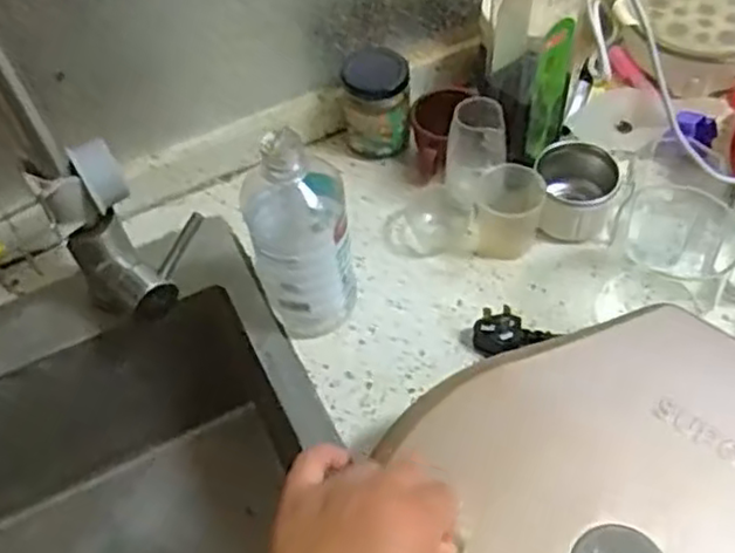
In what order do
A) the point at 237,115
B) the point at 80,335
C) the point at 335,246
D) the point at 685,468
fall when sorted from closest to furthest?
1. the point at 685,468
2. the point at 335,246
3. the point at 80,335
4. the point at 237,115

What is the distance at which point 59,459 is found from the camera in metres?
0.724

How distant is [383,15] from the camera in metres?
0.690

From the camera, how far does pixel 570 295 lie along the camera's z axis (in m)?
0.624

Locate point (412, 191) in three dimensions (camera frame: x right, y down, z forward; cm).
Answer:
(4.0, -7.6, 69.5)

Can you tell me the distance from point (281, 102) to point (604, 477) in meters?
0.444

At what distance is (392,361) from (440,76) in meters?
0.310

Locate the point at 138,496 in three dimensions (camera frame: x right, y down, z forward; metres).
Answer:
(-0.215, 0.207, 0.728)

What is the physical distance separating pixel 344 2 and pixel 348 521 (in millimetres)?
479

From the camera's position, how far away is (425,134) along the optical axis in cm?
70.0

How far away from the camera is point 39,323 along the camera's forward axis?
627 mm

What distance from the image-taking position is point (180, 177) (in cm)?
70.2

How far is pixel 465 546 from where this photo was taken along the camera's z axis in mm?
396

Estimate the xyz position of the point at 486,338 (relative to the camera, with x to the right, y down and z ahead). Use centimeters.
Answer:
(9.0, 4.6, 58.5)

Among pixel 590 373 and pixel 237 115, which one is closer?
pixel 590 373

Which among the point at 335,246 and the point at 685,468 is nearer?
the point at 685,468

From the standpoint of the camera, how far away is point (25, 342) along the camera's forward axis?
1.994 ft

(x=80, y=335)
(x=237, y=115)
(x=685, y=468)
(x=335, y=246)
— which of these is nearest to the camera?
(x=685, y=468)

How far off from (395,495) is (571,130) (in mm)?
473

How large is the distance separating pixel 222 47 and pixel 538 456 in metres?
0.423

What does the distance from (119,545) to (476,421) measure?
43.2 cm

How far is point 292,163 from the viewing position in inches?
19.25
